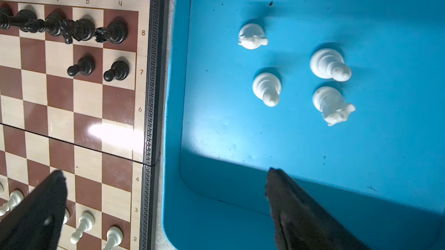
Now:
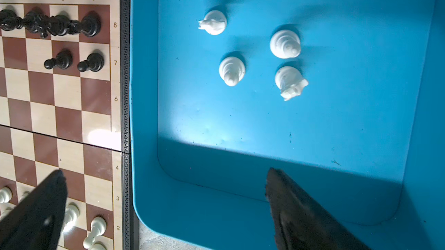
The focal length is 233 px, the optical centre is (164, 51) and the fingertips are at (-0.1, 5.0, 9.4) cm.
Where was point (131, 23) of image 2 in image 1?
[170, 34]
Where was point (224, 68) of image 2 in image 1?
[260, 85]
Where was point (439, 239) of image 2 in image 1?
out of view
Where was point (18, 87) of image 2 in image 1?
[35, 90]
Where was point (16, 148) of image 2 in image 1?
[30, 152]
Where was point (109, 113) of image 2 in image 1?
[132, 123]
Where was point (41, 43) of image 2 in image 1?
[62, 47]
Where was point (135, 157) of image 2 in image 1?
[162, 171]
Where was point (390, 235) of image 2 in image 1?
out of view
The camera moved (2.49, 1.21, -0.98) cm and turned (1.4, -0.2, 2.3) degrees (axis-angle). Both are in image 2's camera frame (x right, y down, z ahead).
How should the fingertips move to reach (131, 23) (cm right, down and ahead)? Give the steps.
Match in image 1: (170, 34)
Lens distortion: small
Corrected for the turn = (170, 34) rotated by (-1.4, 0.2, -2.3) degrees = (170, 39)
Disparity in x = 170 - 131 = 39 px
Pixels from centre = 170 - 164 = 6 px
Depth = (focal length * move right - pixels from centre * move ahead) / disparity = (233 * 2.49 - 6 * (-0.98)) / 39 = (580.17 - (-5.88)) / 39 = 586.05 / 39 = 15.0 cm
Right of the camera = (x - centre x) * depth / focal length = (131 - 164) * 15.0 / 233 = -2.1 cm
Down from the camera = (y - centre y) * depth / focal length = (23 - 51) * 15.0 / 233 = -1.8 cm
From the fingertips = (right, down, depth) - fingertips = (-2.1, -1.8, 15.0) - (-0.1, 5.0, 9.4) = (-2.0, -6.8, 5.6) cm
Between the fingers? no
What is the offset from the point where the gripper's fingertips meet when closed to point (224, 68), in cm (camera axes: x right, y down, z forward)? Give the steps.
Match in image 1: (260, 85)
Lens distortion: small
Corrected for the turn = (260, 85) rotated by (-1.4, 0.2, -2.3) degrees = (263, 87)
Disparity in x = 263 - 224 = 39 px
Pixels from centre = 263 - 164 = 99 px
Depth = (focal length * move right - pixels from centre * move ahead) / disparity = (233 * 2.49 - 99 * (-0.98)) / 39 = (580.17 - (-97.02)) / 39 = 677.19 / 39 = 17.4 cm
Right of the camera = (x - centre x) * depth / focal length = (224 - 164) * 17.4 / 233 = 4.5 cm
Down from the camera = (y - centre y) * depth / focal length = (68 - 51) * 17.4 / 233 = 1.3 cm
From the fingertips = (right, down, depth) - fingertips = (4.5, 1.3, 17.4) - (-0.1, 5.0, 9.4) = (4.6, -3.7, 8.0) cm
Between the fingers? no
